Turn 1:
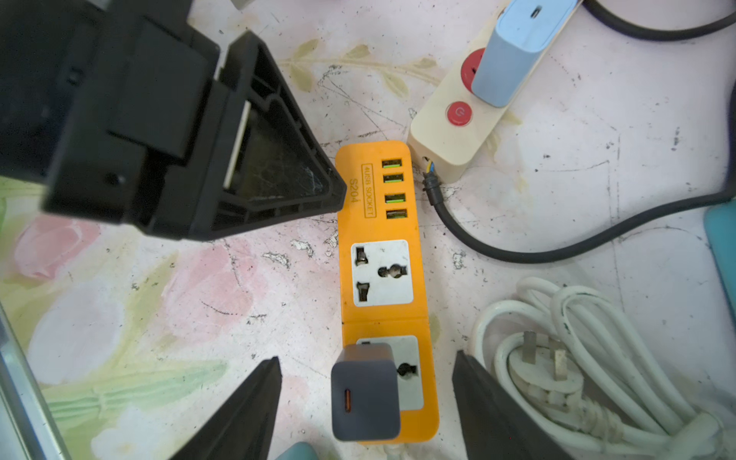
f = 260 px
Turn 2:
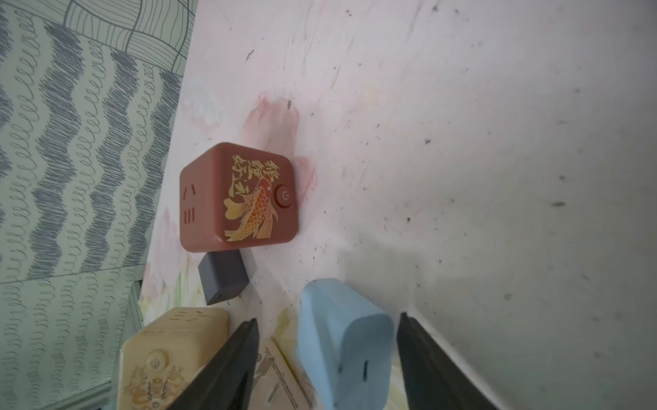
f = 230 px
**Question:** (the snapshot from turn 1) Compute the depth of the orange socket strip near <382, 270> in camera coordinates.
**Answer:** ~15.0 cm

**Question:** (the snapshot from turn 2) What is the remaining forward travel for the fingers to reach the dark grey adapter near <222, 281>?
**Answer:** ~7.5 cm

